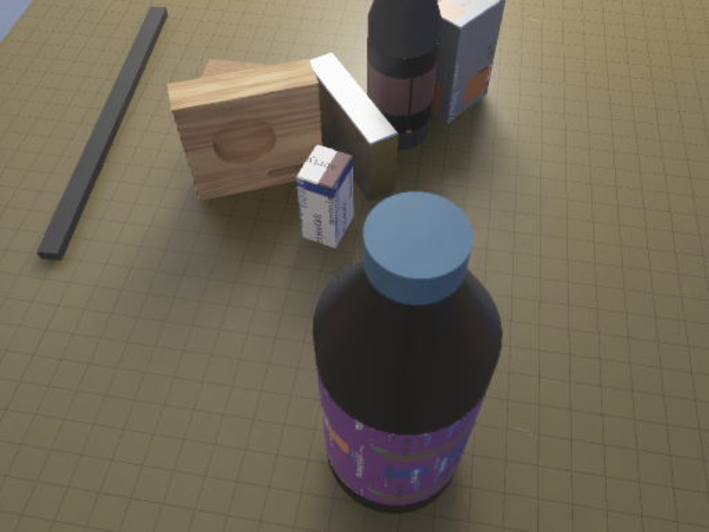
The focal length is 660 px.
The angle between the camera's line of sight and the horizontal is 55°.
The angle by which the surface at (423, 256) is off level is 0°.
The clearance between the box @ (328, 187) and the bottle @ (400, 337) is 8.9 cm.
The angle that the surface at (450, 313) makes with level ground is 60°.
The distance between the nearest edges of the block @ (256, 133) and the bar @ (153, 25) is 6.1 cm.
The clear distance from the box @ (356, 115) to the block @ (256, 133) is 0.9 cm.
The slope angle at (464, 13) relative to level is 1°.
